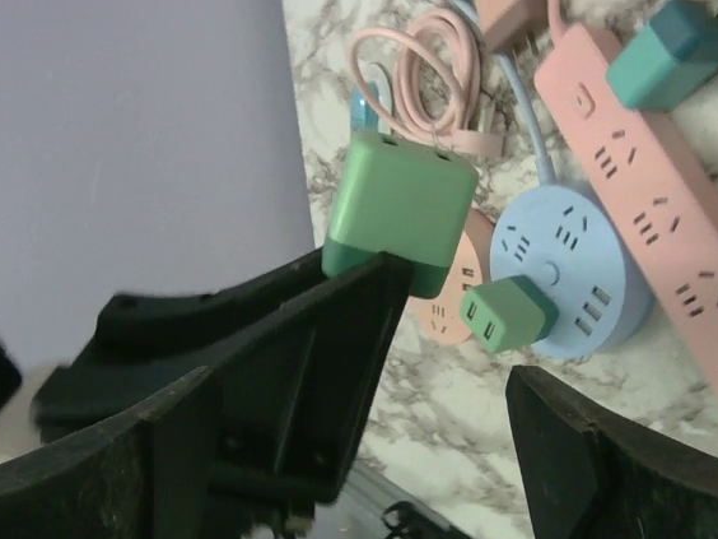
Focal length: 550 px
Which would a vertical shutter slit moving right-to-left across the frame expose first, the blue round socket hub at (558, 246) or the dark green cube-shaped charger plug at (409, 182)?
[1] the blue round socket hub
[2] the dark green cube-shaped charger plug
1
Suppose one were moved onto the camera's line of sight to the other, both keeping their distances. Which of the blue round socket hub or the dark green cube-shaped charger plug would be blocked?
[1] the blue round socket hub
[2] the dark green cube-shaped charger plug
1
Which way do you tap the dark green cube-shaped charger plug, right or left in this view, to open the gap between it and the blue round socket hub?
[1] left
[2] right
1
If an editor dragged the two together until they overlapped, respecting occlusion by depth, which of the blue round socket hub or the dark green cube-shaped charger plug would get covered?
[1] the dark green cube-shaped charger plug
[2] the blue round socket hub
2
